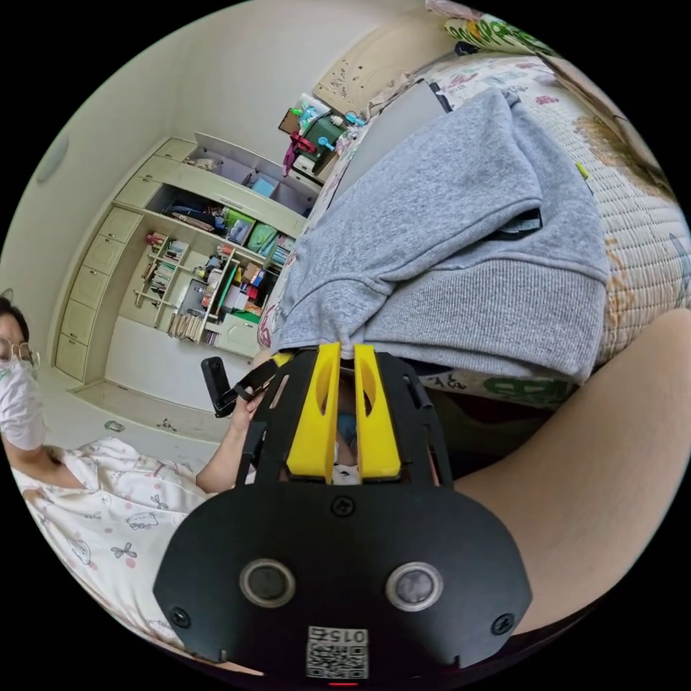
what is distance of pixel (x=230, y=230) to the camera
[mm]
2478
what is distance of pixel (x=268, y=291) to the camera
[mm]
2869
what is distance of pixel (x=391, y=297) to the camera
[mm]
190
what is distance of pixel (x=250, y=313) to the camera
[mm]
2758
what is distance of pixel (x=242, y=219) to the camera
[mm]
2463
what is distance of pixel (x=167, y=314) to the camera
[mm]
2415
